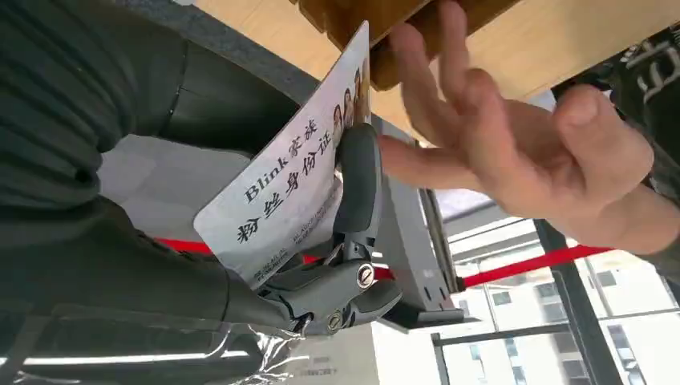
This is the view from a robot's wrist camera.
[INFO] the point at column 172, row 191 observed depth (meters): 2.246
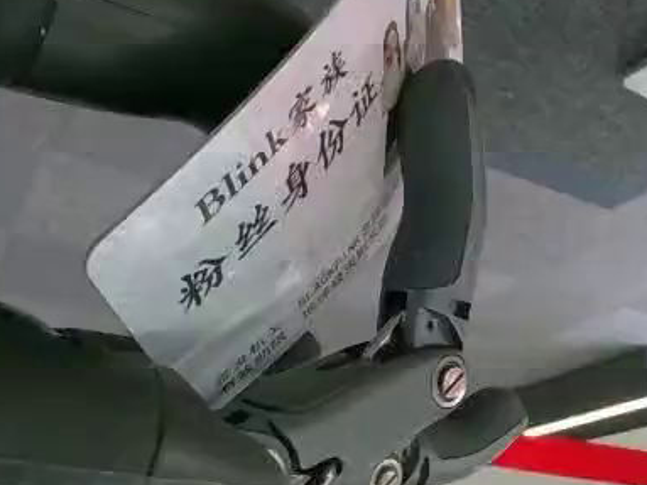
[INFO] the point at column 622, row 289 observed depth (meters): 2.463
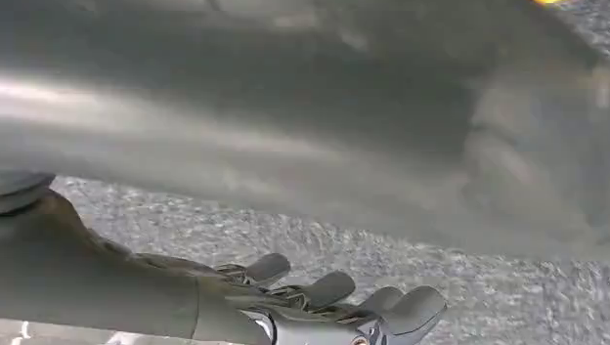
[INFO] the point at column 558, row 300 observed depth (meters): 0.639
